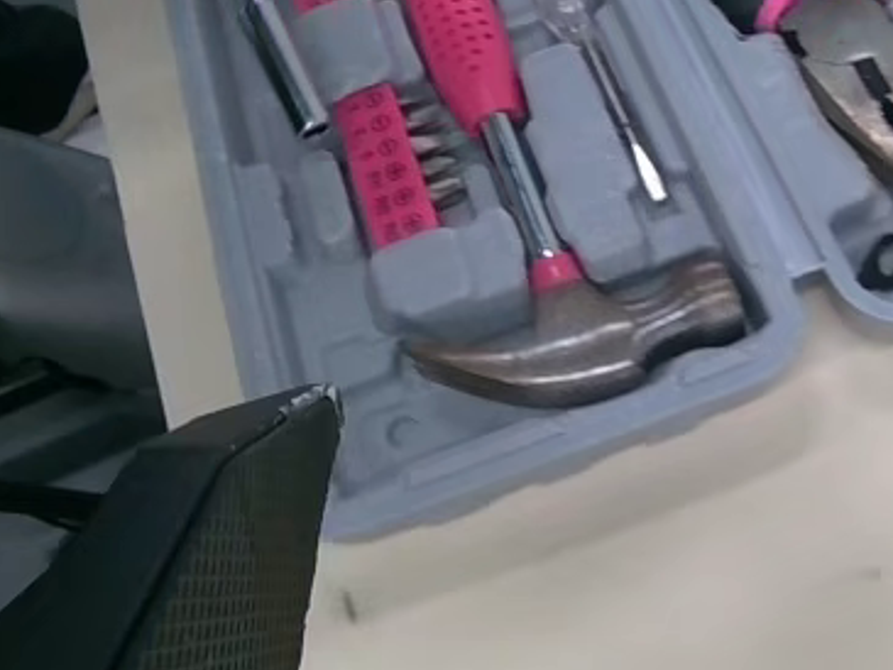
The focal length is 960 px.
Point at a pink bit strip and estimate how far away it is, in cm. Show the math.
Location: (353, 106)
Edge pixels: (349, 176), (414, 155)
Apparent span = sqrt((414 - 349)**2 + (176 - 155)**2) = 68 px
Physical span ~ 1.7 cm
Depth = focal length * physical span / apparent span = 960 * 1.7 / 68 = 24.0 cm
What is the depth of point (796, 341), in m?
0.20
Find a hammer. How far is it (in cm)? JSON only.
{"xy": [568, 346], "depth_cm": 20.9}
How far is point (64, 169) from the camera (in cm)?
38.9
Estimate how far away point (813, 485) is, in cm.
20.4
